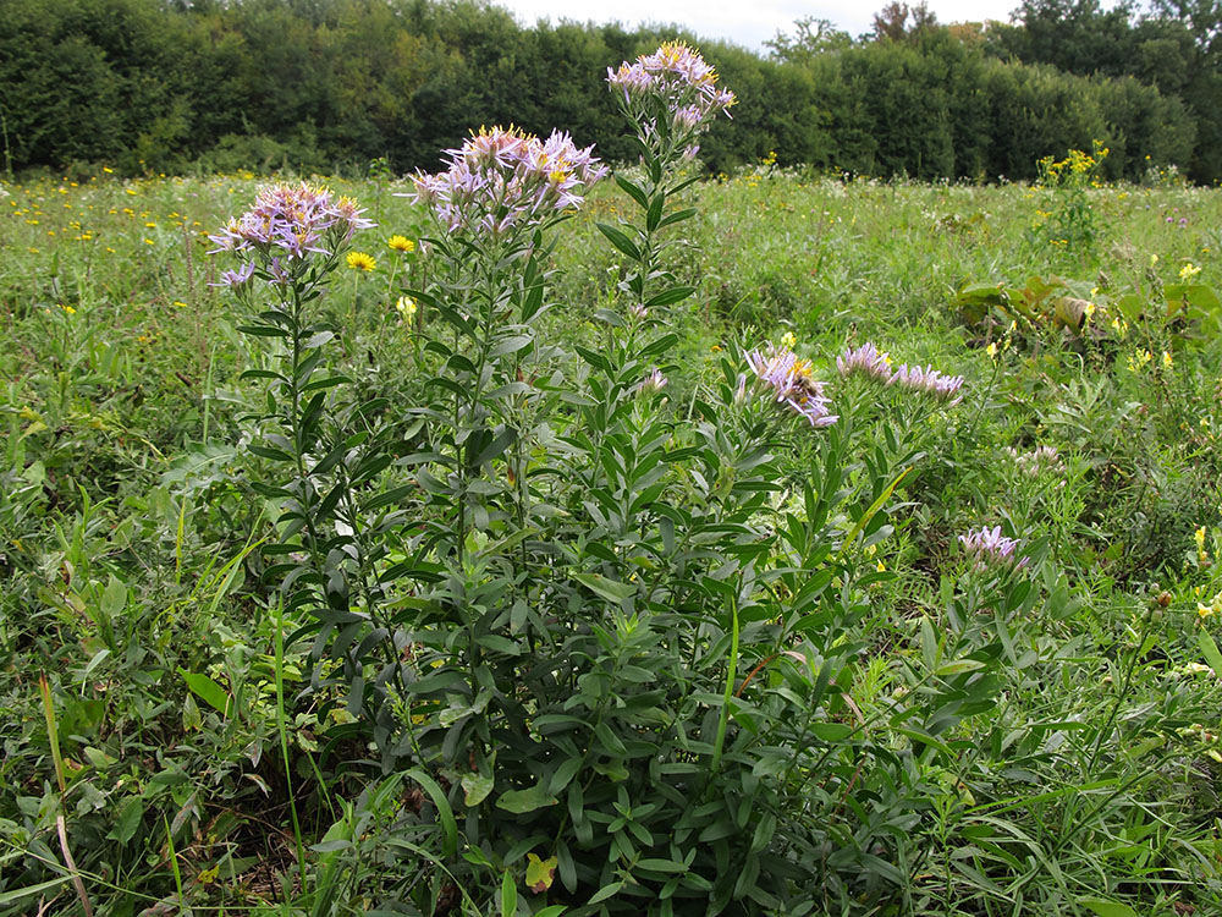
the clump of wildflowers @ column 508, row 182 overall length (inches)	4
